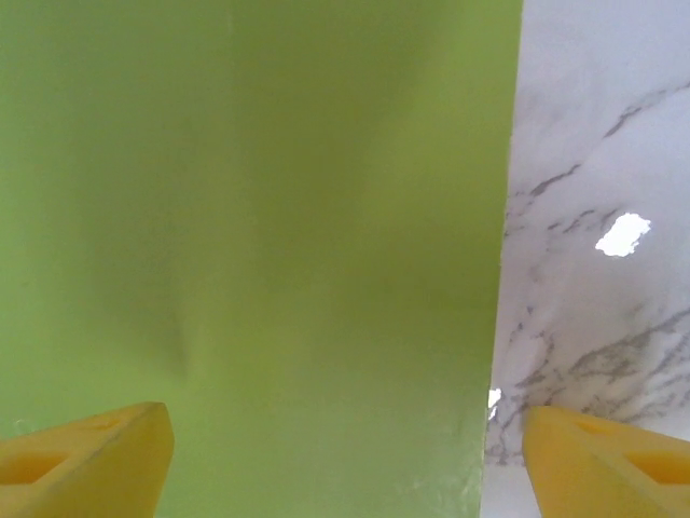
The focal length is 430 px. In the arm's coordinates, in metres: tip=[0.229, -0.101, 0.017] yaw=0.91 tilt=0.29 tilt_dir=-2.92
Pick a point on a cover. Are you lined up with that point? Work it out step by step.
Cover: at (259, 236)
Spot straight below the gripper: (356, 398)
Error right in the image ≈ -0.022 m
Error up in the image ≈ 0.038 m
Image right, in the arm's axes = (cos(yaw), sin(yaw)) = (cos(0.91), sin(0.91)) = (0.614, 0.790)
Image up, in the arm's axes = (-sin(yaw), cos(yaw)) = (-0.790, 0.614)
Move = error right × image right + error up × image up = -0.022 × (0.614, 0.790) + 0.038 × (-0.790, 0.614) = (-0.044, 0.006) m
Goal = tip + move = (0.229, -0.101) + (-0.044, 0.006) = (0.185, -0.095) m
Distance to move = √((-0.044)² + 0.006²) = 0.044 m
Lined up (within 0.02 m)? 0.044 ≥ 0.02, so no
